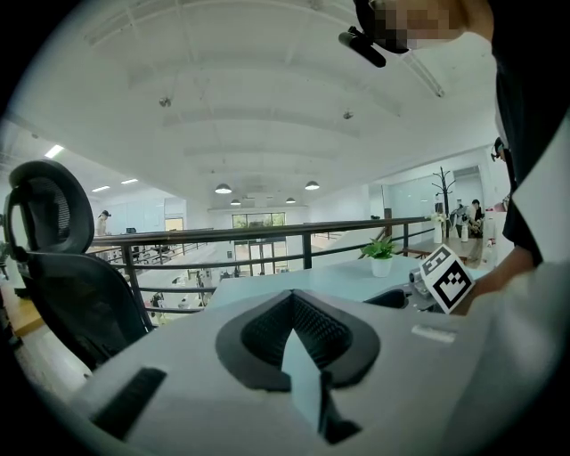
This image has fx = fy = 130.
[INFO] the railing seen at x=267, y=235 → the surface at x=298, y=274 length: 0.34 m
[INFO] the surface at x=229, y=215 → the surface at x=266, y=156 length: 3.55 m
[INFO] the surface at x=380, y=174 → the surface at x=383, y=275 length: 3.83 m
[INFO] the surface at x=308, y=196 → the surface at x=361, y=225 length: 5.83 m
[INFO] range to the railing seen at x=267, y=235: 0.90 m
